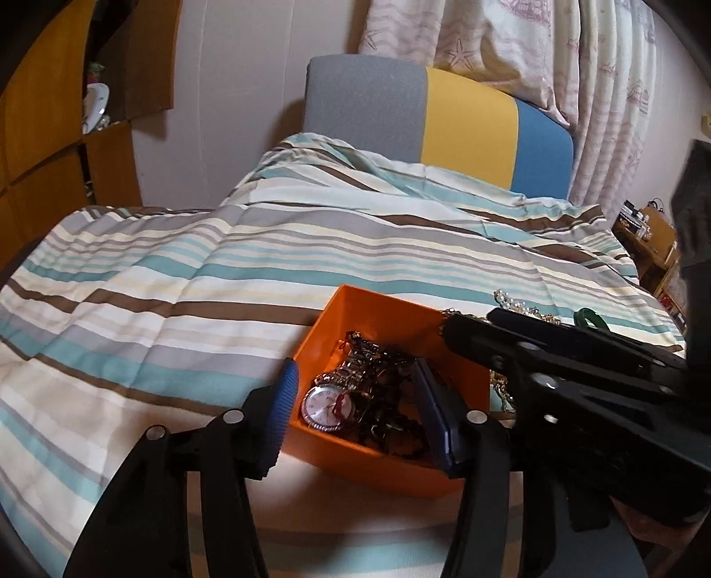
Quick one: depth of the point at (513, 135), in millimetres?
roughly 757 mm
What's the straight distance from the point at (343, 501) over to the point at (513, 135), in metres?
roughly 1.122 m
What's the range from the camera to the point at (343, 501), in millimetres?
roughly 122 mm
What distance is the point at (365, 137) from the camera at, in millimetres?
roughly 743 mm
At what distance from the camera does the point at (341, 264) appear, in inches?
roughly 11.0 in
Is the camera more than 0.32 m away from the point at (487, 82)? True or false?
true
